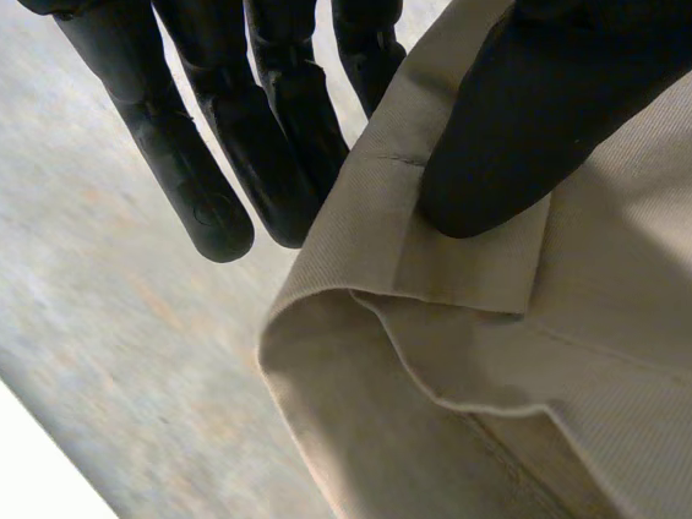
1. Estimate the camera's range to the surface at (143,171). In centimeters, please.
70.7 centimeters
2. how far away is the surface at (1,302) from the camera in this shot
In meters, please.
0.684 meters
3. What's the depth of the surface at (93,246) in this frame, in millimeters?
693 millimeters
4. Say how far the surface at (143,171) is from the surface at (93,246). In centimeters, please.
13.0 centimeters
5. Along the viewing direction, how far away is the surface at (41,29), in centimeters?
72.9 centimeters
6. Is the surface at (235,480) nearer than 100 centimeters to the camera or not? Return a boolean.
True
